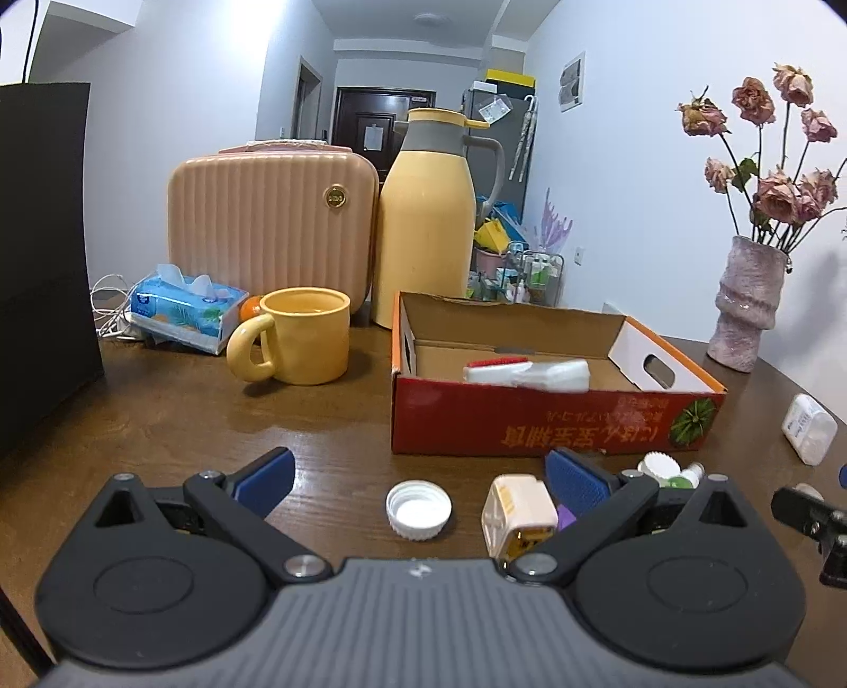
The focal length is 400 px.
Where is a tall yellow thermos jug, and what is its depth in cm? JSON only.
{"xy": [427, 201], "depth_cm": 48.7}
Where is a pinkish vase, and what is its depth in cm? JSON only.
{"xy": [754, 275], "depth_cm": 50.0}
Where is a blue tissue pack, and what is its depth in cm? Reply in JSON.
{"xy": [198, 321], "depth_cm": 40.3}
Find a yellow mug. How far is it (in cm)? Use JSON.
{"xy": [304, 323], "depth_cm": 36.2}
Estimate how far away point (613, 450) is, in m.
0.322
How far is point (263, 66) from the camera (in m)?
2.031
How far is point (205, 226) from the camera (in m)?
0.470
